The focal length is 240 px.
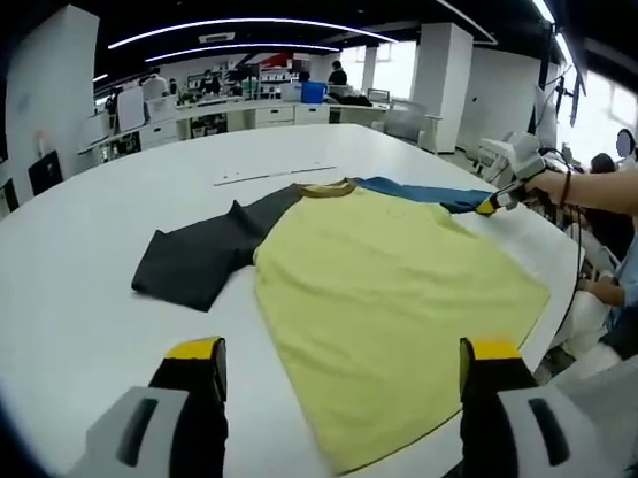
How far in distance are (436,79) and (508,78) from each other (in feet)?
4.792

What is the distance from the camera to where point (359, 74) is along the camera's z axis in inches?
200.31

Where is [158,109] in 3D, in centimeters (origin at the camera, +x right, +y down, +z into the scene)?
(-151.6, -117.9, 164.4)

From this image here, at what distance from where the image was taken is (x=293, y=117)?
7.327ft

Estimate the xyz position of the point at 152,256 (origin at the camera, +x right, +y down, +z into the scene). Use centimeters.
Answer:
(-23.0, 2.3, 27.7)

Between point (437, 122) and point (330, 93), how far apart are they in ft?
5.973

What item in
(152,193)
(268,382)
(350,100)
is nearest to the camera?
(268,382)

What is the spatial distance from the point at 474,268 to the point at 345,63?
22.935 ft

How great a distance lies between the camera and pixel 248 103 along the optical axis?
239.4 cm

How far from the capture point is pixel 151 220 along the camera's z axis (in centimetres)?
38.0

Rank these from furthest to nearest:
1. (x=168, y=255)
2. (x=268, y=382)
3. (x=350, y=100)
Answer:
(x=350, y=100) > (x=168, y=255) > (x=268, y=382)

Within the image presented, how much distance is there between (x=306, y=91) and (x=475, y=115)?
3500 millimetres

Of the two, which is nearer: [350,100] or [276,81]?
[350,100]

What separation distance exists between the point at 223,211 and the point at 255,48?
6412 mm

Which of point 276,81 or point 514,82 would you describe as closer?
point 514,82

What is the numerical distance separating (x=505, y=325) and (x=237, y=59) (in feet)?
21.924

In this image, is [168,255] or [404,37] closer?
[168,255]

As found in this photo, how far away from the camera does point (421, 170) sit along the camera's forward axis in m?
0.622

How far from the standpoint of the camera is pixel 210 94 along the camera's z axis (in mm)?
4192

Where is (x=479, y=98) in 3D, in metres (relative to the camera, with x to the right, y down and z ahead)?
(3.018, -2.751, 3.331)

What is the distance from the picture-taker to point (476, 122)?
3606 millimetres

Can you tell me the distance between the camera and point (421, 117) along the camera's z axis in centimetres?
247.0

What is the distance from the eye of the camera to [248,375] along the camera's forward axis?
179 mm
